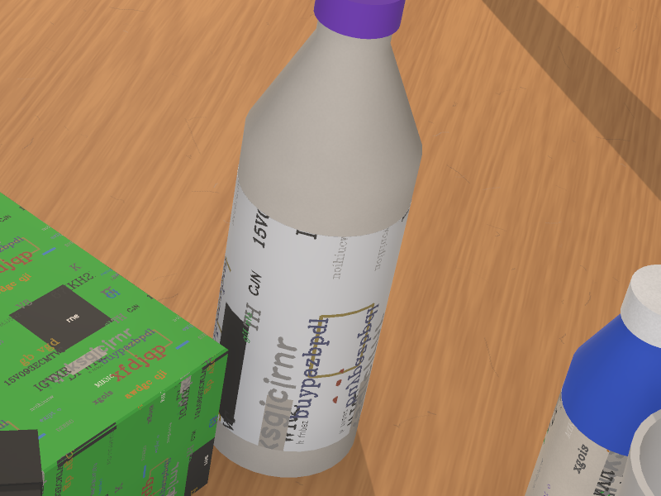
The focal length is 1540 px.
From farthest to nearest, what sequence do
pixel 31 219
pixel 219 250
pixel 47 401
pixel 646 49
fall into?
1. pixel 646 49
2. pixel 219 250
3. pixel 31 219
4. pixel 47 401

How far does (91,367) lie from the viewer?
1.780ft

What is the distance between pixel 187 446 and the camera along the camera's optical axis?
57.5cm

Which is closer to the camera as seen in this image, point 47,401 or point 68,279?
point 47,401

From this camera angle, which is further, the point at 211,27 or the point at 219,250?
the point at 211,27

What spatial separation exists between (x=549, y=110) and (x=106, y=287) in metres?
0.37

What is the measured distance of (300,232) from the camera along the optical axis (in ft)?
1.77

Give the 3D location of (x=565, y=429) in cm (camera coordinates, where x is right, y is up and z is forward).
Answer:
(8.4, -6.5, 55.1)

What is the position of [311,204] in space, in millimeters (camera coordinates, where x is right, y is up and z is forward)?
(-6, 15, 533)

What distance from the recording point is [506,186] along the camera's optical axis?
803 mm

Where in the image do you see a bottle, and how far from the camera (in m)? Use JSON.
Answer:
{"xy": [315, 243], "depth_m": 0.542}

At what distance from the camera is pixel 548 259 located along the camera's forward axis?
0.76 metres

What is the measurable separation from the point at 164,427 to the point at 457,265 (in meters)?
0.23

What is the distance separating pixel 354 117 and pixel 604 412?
134 millimetres

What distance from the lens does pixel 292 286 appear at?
0.56 meters

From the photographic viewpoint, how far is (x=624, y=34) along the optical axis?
95.5cm

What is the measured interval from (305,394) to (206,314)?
11.1cm

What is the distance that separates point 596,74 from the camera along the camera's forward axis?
91.0 cm
